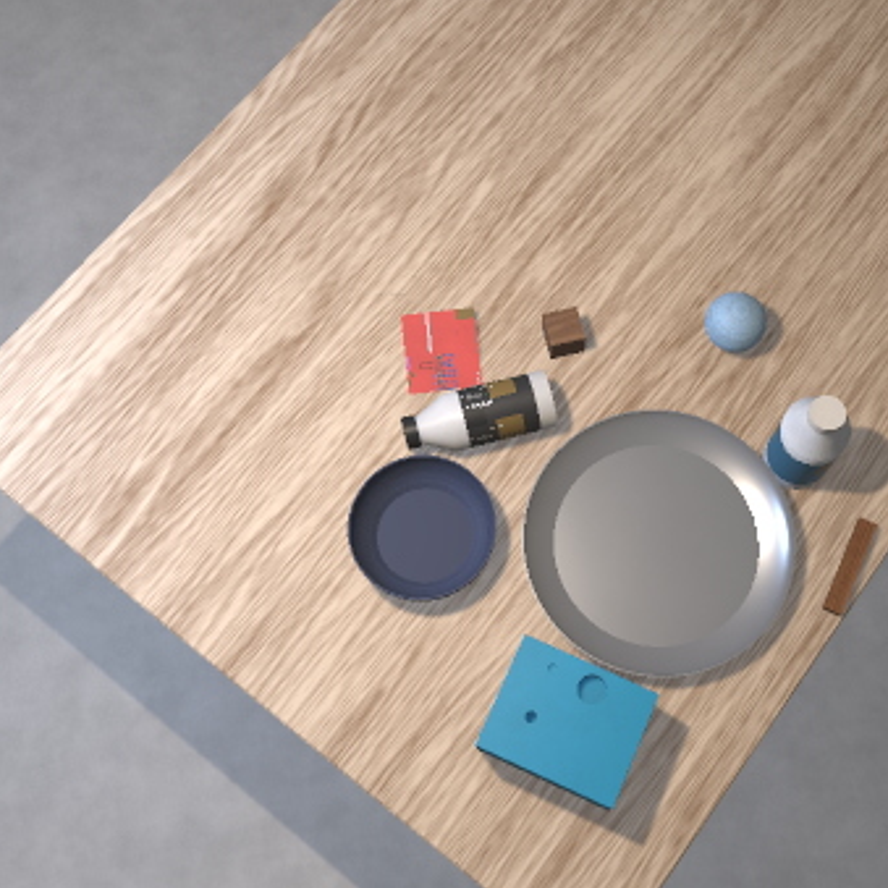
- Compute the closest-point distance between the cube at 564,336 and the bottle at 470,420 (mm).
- 24 mm.
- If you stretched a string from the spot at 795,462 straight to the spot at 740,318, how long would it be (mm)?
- 146 mm.
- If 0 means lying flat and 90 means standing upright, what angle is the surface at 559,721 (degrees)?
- 0 deg.
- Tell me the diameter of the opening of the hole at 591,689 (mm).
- 24 mm.
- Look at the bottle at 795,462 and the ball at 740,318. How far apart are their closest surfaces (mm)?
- 78 mm.
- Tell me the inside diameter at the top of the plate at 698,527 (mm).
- 237 mm.
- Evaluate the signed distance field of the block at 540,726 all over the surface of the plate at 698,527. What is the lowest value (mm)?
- 10 mm.
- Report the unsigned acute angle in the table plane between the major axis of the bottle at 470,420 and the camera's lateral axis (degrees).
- 13 deg.
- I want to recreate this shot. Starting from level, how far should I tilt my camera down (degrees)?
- 72 deg.
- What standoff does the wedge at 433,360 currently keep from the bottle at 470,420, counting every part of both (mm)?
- 19 mm.
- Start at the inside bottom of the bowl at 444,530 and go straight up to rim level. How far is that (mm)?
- 33 mm.
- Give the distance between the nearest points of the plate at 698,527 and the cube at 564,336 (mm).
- 76 mm.
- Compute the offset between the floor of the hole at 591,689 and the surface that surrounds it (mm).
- 10 mm.
